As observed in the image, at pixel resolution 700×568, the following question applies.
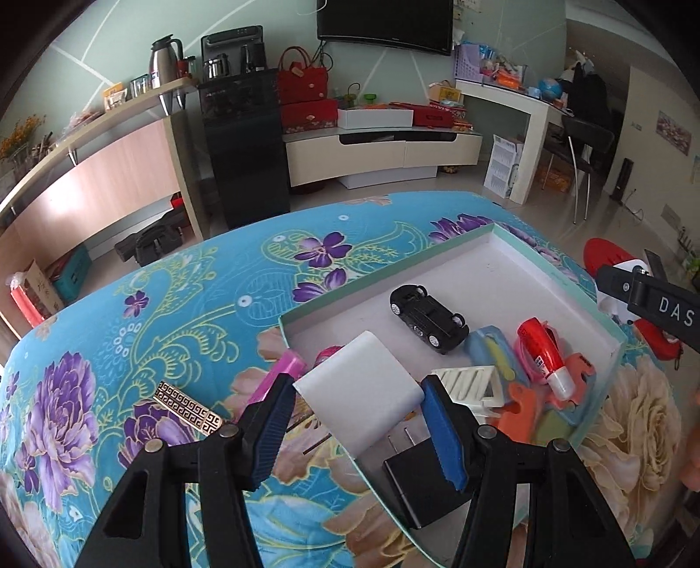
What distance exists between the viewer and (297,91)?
0.988m

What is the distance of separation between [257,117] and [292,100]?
0.318 meters

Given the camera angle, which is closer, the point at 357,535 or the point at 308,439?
the point at 357,535

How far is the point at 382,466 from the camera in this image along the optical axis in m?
0.161

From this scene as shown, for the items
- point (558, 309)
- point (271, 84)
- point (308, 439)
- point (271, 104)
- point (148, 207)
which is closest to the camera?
point (308, 439)

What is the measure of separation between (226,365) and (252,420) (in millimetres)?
156

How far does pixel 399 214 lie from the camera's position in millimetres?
361

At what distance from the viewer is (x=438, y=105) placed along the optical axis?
139.7 centimetres

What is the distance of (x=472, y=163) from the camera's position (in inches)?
61.47

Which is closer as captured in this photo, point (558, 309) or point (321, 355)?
point (321, 355)

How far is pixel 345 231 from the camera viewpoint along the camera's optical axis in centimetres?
33.4

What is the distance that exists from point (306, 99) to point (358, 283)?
1.324 meters

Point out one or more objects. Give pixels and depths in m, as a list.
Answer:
- black plug adapter (431, 484): 0.130 m
- red-and-white tube (543, 355): 0.174 m
- black toy car (427, 316): 0.216 m
- white square plug charger (358, 396): 0.104 m

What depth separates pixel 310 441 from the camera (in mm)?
176

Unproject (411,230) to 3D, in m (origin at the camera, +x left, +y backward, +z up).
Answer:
(-0.075, -0.338, 0.102)

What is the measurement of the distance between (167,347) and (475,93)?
208.6 centimetres

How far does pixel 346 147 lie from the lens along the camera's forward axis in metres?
1.146

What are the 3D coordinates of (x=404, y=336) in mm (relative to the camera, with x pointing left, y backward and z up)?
(-44, -234, -25)
